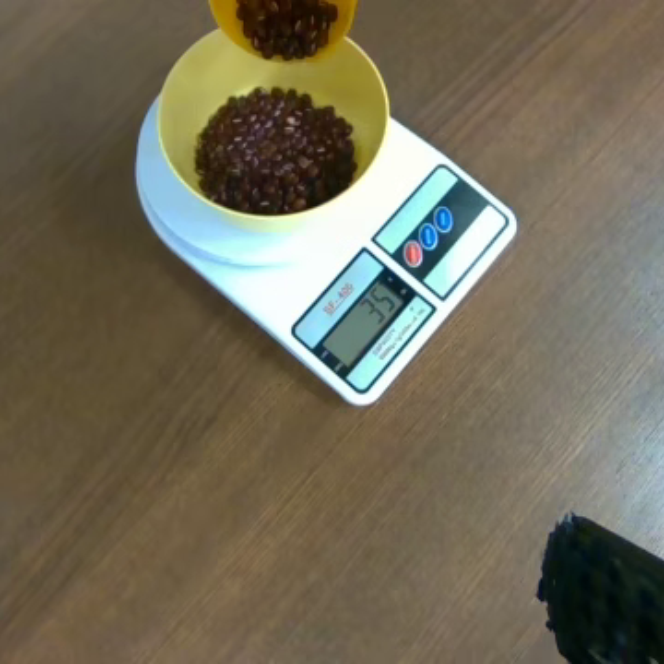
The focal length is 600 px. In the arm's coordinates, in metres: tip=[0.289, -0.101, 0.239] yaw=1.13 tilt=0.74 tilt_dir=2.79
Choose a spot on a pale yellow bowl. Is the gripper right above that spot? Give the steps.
Pale yellow bowl: at (216, 72)
Where the gripper would land: (307, 518)
Error right in the picture ≈ -0.050 m
Error up in the picture ≈ 0.241 m
Picture right, in the arm's axes = (cos(yaw), sin(yaw)) = (cos(1.13), sin(1.13)) = (0.427, 0.904)
Picture up, in the arm's axes = (-sin(yaw), cos(yaw)) = (-0.904, 0.427)
Move = error right × picture right + error up × picture up = -0.050 × (0.427, 0.904) + 0.241 × (-0.904, 0.427) = (-0.239, 0.058) m
Goal = tip + move = (0.289, -0.101) + (-0.239, 0.058) = (0.050, -0.043) m
Length of the move = √((-0.239)² + 0.058²) = 0.246 m
Lined up (within 0.02 m)? 0.246 ≥ 0.02, so no
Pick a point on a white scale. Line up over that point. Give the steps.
White scale: at (353, 284)
Where the gripper would land: (307, 518)
Error right in the picture ≈ 0.027 m
Error up in the picture ≈ 0.130 m
Picture right, in the arm's axes = (cos(yaw), sin(yaw)) = (cos(1.13), sin(1.13)) = (0.427, 0.904)
Picture up, in the arm's axes = (-sin(yaw), cos(yaw)) = (-0.904, 0.427)
Move = error right × picture right + error up × picture up = 0.027 × (0.427, 0.904) + 0.130 × (-0.904, 0.427) = (-0.106, 0.080) m
Goal = tip + move = (0.289, -0.101) + (-0.106, 0.080) = (0.183, -0.021) m
Length of the move = √((-0.106)² + 0.080²) = 0.133 m
Lined up to begin with (within 0.02 m)? 0.133 ≥ 0.02, so no
